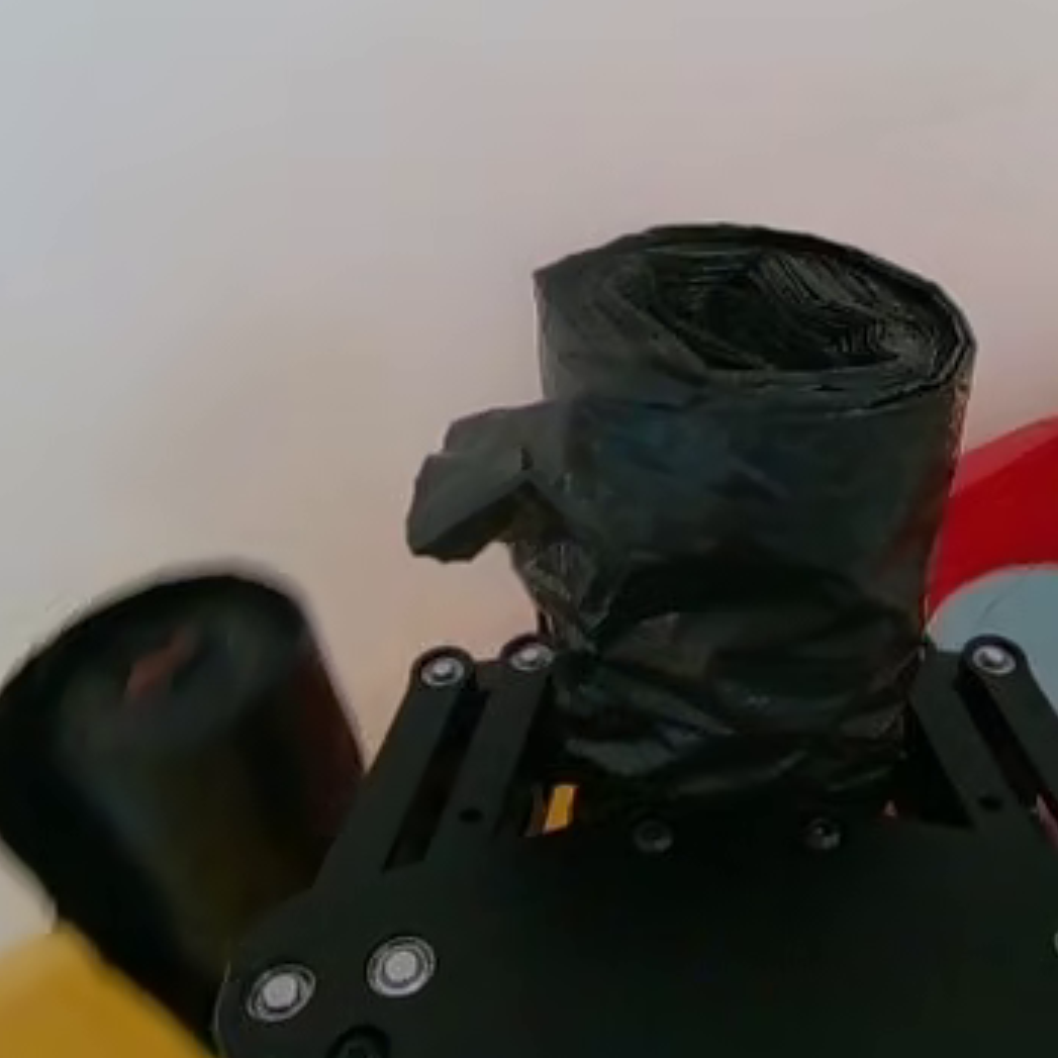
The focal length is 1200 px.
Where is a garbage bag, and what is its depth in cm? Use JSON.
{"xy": [753, 477], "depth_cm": 11.2}
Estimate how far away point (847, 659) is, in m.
0.126
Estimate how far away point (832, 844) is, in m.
0.120
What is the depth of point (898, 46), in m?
0.345
